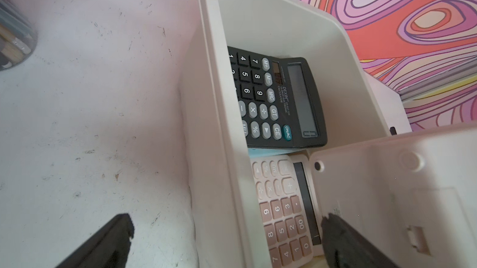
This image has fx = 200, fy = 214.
Q: need to line the fingers up with the black calculator, which way, left or right?
A: right
Q: How far back from the lens is the black calculator, in centimetres? Leave out the unit.
A: 24.9
